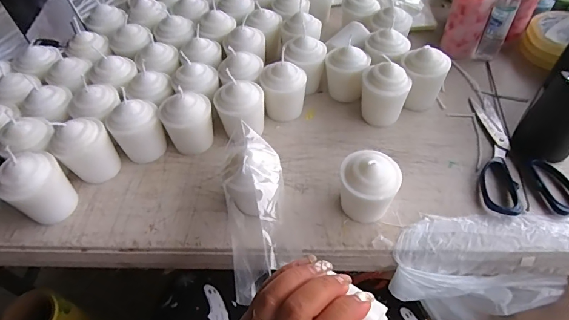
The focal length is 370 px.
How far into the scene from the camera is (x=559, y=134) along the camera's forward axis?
1.298 feet

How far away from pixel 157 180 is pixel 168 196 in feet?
0.091

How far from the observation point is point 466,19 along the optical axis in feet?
1.658

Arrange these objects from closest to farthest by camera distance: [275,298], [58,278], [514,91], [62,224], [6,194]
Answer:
1. [275,298]
2. [6,194]
3. [62,224]
4. [514,91]
5. [58,278]

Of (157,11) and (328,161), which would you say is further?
(157,11)

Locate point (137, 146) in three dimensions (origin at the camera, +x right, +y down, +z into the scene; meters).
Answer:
(-0.170, -0.016, 0.430)

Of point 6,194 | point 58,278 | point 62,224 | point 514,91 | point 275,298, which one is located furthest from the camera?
point 58,278

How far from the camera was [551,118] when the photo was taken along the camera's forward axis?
0.387 meters

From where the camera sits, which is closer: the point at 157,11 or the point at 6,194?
the point at 6,194

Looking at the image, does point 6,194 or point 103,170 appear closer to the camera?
point 6,194

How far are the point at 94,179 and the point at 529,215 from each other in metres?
0.474

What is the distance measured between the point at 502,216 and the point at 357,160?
0.543 ft

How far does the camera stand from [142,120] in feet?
1.349

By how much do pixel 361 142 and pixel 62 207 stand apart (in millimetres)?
346

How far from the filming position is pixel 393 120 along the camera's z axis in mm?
472

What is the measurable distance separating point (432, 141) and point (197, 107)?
0.282 m

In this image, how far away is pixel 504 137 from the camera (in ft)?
1.454

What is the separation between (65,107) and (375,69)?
0.369 meters

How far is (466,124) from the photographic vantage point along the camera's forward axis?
46.3cm

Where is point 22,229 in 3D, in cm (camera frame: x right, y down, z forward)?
(-28.3, 7.5, 40.2)

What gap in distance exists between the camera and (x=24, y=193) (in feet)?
1.169

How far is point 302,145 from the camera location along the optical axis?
45.6 cm

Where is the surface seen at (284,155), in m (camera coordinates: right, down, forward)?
(0.000, -0.006, 0.443)
